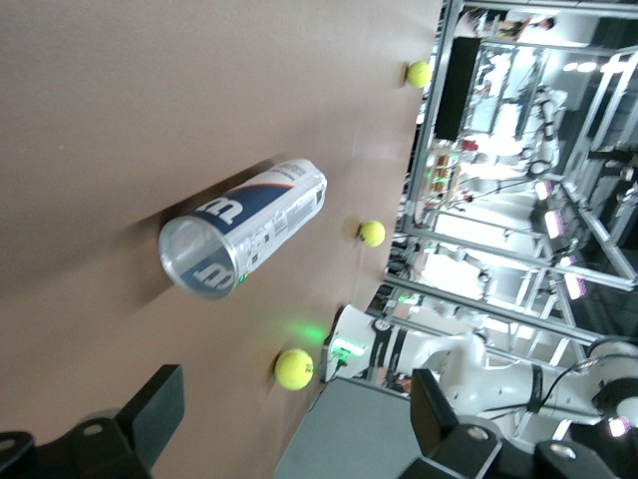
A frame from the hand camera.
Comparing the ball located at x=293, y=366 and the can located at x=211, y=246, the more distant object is the ball.
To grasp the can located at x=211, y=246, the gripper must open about 0.071 meters.
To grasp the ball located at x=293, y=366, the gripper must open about 0.066 meters.
